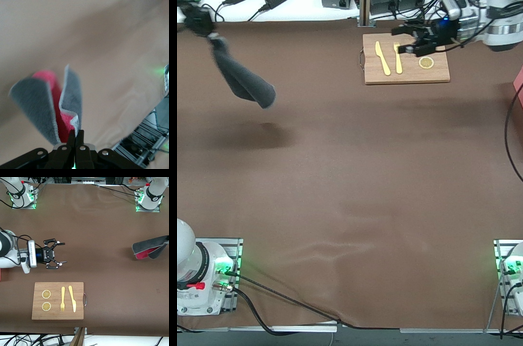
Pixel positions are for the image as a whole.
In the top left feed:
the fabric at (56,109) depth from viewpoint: 216 millimetres
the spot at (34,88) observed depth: 281 millimetres
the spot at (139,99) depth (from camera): 911 millimetres
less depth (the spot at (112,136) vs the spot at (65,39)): the spot at (65,39)
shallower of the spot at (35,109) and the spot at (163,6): the spot at (35,109)
